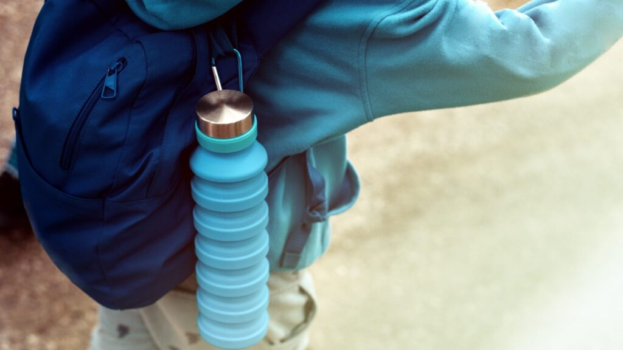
Sanity check: how long is the zipper pull tab seen at (111, 81) really?
(a) 5 cm
(b) 7 cm
(c) 3 cm
=> c
For a two-finger grasp, how wide is the rose gold bottle cap seen at (224, 114)?
(a) 10 cm
(b) 5 cm
=> b
How long is the collapsible water bottle seen at (230, 221) physically?
(a) 27 cm
(b) 13 cm
=> a
What is the longest dimension of the backpack zipper seen at (86, 108)?
(a) 8 cm
(b) 11 cm
=> b
